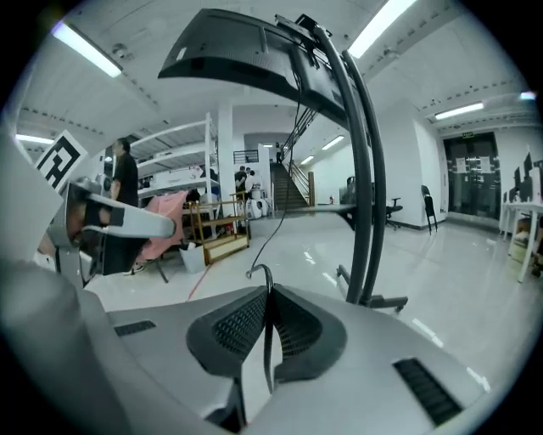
- real distance point (304, 220) to point (254, 174): 3.15 m
- point (307, 238) or point (277, 277) farther away: point (307, 238)
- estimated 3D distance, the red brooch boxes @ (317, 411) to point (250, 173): not in frame
- the stand @ (366, 178) depth value: 0.32 m
